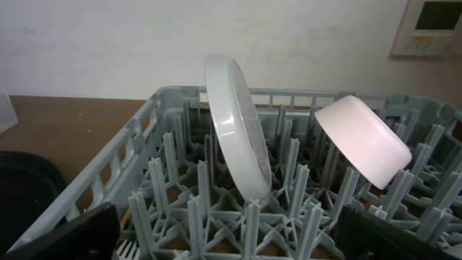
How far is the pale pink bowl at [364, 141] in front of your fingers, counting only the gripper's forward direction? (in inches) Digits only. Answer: 5.7
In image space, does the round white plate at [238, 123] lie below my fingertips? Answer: no
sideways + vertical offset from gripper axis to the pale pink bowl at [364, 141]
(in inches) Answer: 5.6 right / 1.6 down
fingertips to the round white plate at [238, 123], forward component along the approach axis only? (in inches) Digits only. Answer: 4.7
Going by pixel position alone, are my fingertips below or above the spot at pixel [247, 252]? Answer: above
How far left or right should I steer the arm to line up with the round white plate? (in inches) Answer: 0.3 right
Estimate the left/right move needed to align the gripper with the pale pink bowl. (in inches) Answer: 5.6 right
